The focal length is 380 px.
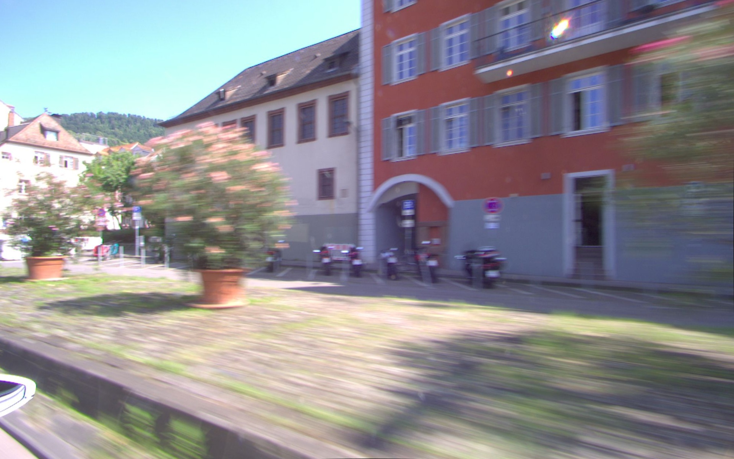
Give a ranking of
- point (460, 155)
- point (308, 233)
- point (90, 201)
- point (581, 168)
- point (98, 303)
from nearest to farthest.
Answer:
point (98, 303)
point (90, 201)
point (581, 168)
point (460, 155)
point (308, 233)

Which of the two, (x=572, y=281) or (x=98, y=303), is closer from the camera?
(x=98, y=303)

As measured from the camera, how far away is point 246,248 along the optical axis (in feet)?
20.4

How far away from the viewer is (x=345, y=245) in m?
20.2

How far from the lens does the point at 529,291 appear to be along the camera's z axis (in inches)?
467

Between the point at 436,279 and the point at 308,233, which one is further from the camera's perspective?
the point at 308,233

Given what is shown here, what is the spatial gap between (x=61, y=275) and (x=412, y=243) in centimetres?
1664

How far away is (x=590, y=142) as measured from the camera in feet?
45.9

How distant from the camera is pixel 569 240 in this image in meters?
14.3

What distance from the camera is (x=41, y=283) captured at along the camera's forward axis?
7.97m

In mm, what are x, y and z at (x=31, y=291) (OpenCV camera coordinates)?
(-6321, 998, 7054)

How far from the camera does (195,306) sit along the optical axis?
5.73 metres

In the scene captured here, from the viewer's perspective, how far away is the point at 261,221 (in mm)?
5807

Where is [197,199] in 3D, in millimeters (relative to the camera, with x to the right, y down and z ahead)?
(-2335, -494, 5155)

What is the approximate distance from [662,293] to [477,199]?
7293 millimetres

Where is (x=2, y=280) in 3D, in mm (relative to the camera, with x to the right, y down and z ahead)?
(-8439, 981, 8672)

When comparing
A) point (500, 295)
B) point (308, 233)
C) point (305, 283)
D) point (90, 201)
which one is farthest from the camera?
point (308, 233)

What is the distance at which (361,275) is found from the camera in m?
15.6

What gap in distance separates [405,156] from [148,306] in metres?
14.9

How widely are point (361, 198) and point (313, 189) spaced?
3422mm

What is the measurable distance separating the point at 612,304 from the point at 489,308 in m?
3.44

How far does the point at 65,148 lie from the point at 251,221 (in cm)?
4777

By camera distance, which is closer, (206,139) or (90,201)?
(206,139)
